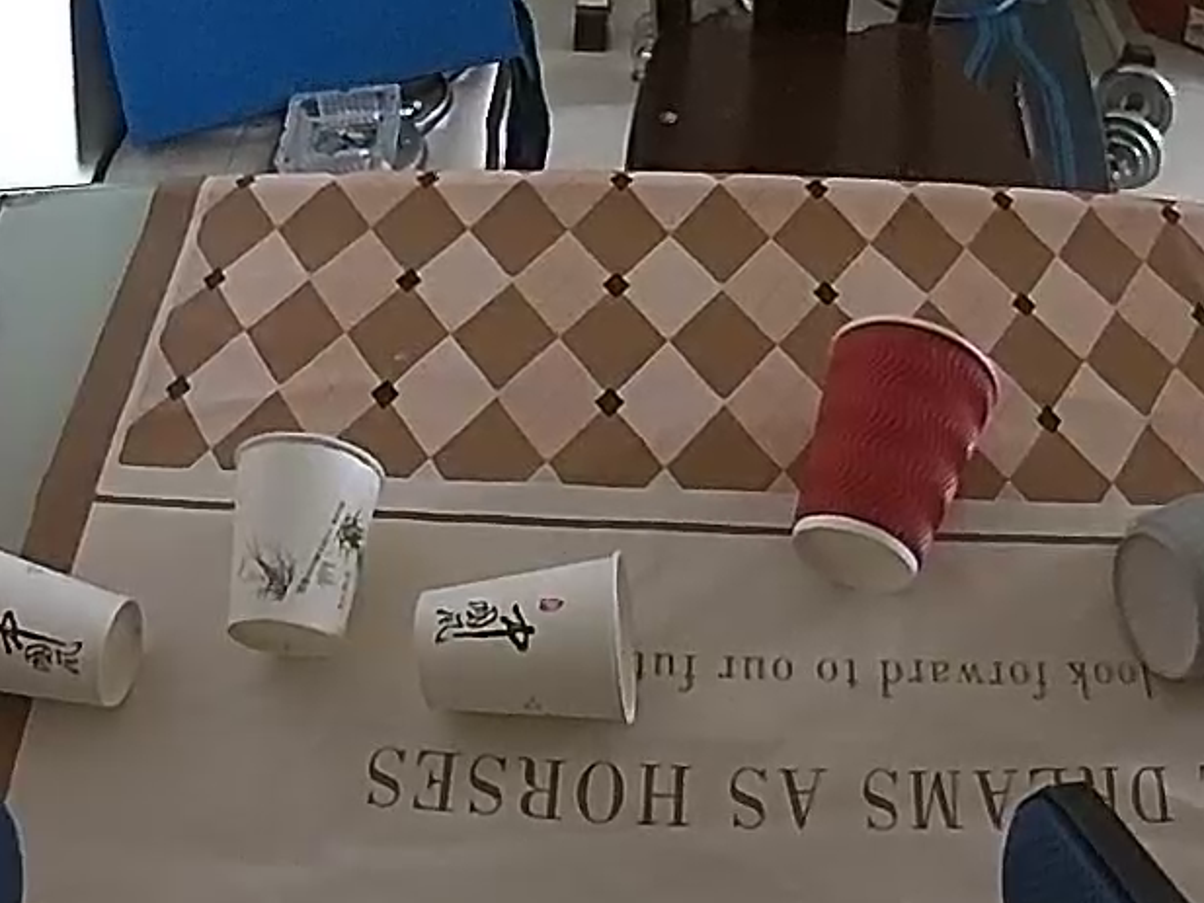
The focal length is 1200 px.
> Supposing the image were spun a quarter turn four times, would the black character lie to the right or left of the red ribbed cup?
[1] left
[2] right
1
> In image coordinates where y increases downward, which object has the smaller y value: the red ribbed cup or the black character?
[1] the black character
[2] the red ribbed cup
2
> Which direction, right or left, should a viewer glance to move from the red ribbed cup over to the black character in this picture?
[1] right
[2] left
2
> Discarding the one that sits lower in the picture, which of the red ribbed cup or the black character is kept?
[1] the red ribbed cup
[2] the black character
1
